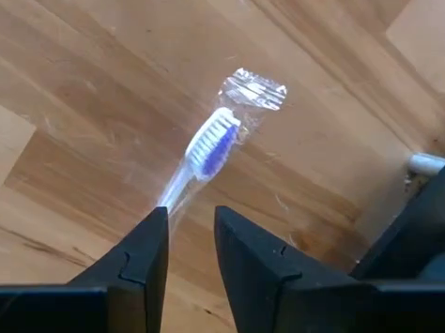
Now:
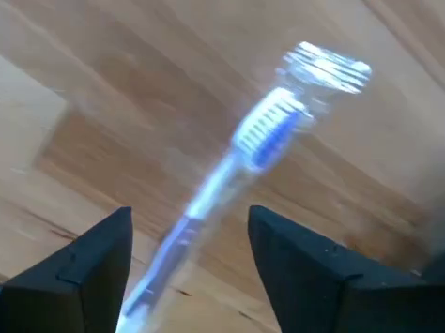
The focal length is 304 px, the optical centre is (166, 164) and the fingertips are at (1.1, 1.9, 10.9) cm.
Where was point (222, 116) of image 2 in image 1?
[174, 133]
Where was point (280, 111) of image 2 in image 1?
[220, 126]
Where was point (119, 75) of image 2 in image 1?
[80, 101]
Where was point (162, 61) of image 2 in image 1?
[118, 87]
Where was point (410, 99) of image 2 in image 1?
[332, 112]
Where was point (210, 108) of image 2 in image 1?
[164, 126]
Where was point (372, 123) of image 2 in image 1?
[302, 133]
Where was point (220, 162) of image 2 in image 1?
[176, 172]
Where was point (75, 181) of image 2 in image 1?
[44, 196]
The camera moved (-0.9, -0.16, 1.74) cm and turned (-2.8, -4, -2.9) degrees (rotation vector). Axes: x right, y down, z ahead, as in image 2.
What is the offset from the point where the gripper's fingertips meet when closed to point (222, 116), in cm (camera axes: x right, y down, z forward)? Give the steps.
Match in image 1: (174, 133)
Lens distortion: small
With the camera's turn undone = (174, 133) rotated by (2.8, 4, 2.9) degrees = (197, 119)
Disparity in x = 197 - 222 = -25 px
Pixels from centre = 197 - 166 = 31 px
Depth = (focal length * move right - pixels from centre * move ahead) / disparity = (304 * (-0.9) - 31 * 1.74) / (-25) = (-273.6 - 53.94) / (-25) = -327.54 / (-25) = 13.1 cm
Right of the camera = (x - centre x) * depth / focal length = (222 - 166) * 13.1 / 304 = 2.4 cm
Down from the camera = (y - centre y) * depth / focal length = (116 - 164) * 13.1 / 304 = -2.1 cm
Offset = (right, down, depth) - fingertips = (2.4, -2.1, 13.1) - (1.1, 1.9, 10.9) = (1.3, -4.0, 2.2) cm
Is that point where the fingertips would close? no
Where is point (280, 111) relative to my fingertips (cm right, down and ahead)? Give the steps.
Match in image 1: (220, 126)
Lens distortion: small
With the camera's turn undone = (220, 126) rotated by (2.8, 4, 2.9) degrees = (245, 114)
Disparity in x = 245 - 280 = -35 px
Pixels from centre = 245 - 166 = 79 px
Depth = (focal length * move right - pixels from centre * move ahead) / disparity = (304 * (-0.9) - 79 * 1.74) / (-35) = (-273.6 - 137.46) / (-35) = -411.06 / (-35) = 11.7 cm
Right of the camera = (x - centre x) * depth / focal length = (280 - 166) * 11.7 / 304 = 4.4 cm
Down from the camera = (y - centre y) * depth / focal length = (111 - 164) * 11.7 / 304 = -2.0 cm
Offset = (right, down, depth) - fingertips = (4.4, -2.0, 11.7) - (1.1, 1.9, 10.9) = (3.3, -3.9, 0.8) cm
Is that point where the fingertips would close? no
